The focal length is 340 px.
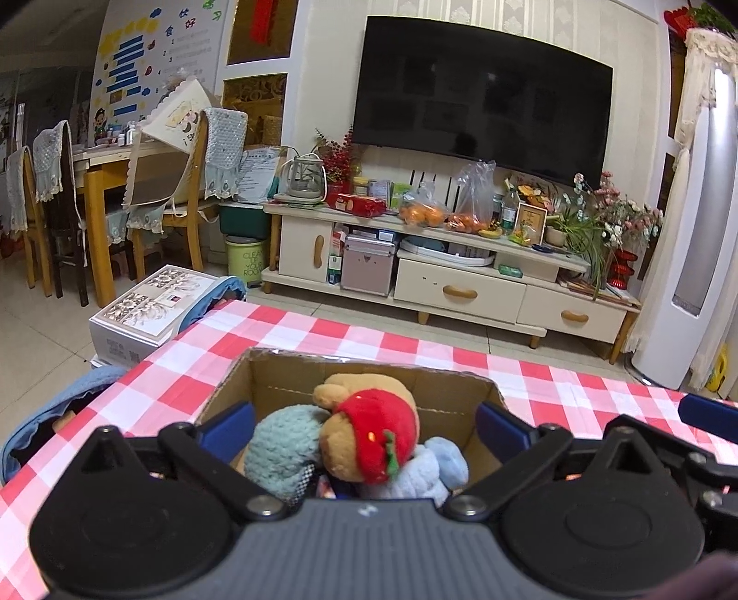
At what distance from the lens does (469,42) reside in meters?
1.00

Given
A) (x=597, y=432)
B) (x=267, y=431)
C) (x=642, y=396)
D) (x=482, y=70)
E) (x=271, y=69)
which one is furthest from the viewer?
(x=271, y=69)

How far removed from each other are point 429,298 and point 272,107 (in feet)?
3.75

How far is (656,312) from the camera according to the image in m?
1.02

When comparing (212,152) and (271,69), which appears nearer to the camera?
(212,152)

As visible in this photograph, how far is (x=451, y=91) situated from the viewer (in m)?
1.12

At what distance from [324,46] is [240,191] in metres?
0.78

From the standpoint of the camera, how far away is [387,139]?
4.160ft

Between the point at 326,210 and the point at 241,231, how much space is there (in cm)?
40.9

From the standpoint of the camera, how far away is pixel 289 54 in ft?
3.88

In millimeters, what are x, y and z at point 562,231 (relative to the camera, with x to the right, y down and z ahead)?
(779, -370, 1193)

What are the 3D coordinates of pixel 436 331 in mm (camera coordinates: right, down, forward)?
(261, 26, 1301)

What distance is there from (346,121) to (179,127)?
695mm

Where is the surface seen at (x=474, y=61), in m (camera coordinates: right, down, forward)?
(0.429, -1.057, 1.039)

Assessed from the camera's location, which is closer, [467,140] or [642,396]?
[642,396]

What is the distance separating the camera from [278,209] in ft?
4.10

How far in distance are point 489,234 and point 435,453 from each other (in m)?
1.11

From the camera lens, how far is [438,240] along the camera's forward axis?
1.23 m

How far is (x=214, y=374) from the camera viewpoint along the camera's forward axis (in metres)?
0.35

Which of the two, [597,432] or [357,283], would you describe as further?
[357,283]

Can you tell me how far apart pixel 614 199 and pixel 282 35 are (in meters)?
1.66

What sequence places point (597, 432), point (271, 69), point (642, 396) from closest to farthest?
point (597, 432) → point (642, 396) → point (271, 69)

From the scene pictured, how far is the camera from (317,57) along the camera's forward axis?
46.46 inches
